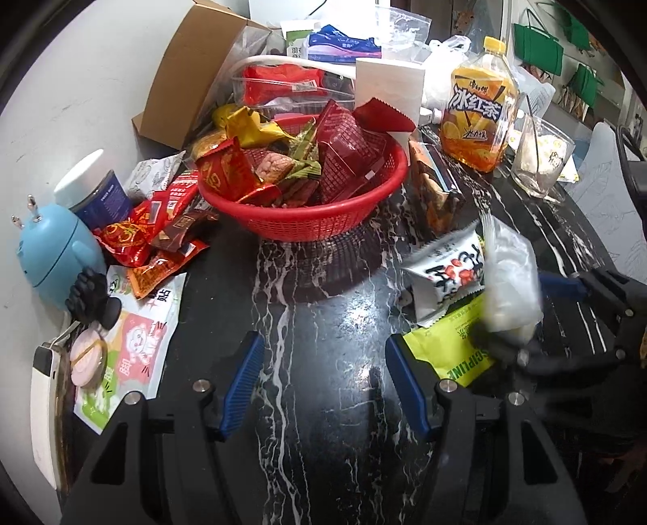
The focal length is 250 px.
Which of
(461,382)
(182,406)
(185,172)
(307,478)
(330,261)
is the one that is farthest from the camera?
(185,172)

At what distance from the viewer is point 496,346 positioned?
0.111 metres

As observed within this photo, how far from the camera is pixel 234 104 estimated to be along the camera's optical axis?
12.35 inches

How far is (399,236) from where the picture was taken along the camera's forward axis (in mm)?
206

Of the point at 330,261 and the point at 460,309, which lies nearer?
the point at 460,309

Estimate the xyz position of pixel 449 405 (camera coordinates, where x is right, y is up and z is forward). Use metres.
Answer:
(0.041, -0.042, 0.064)

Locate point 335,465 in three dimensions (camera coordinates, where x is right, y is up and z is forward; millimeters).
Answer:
(7, -109, 109)

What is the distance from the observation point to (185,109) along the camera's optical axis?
26.2 cm

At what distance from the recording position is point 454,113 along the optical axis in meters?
0.245

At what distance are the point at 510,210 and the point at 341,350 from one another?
0.864 feet

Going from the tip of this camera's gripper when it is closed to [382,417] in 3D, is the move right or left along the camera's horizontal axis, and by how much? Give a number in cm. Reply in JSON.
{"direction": "right", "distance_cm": 3.6}

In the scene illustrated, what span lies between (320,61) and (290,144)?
0.977 ft

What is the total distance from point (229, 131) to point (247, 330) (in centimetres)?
15.7

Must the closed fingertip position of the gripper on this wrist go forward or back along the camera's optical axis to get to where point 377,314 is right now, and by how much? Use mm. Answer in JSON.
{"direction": "forward", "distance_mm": 35}

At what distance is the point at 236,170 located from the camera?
0.148m

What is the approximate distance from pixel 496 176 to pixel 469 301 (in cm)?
25.1

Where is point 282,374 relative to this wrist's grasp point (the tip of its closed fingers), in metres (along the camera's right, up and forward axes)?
(-0.025, -0.027, 0.013)

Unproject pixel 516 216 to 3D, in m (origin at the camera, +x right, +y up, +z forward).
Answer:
(0.235, 0.069, 0.226)

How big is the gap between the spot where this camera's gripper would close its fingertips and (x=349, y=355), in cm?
3.1

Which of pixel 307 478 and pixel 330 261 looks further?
pixel 330 261

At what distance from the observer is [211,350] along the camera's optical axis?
151 mm

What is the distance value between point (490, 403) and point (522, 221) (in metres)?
0.261

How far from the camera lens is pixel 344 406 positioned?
0.130m

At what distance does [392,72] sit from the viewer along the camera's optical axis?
0.176 meters

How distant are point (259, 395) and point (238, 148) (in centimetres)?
15.4

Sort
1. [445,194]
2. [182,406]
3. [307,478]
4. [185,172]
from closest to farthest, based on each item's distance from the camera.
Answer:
1. [182,406]
2. [307,478]
3. [445,194]
4. [185,172]

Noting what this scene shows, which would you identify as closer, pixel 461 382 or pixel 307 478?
pixel 307 478
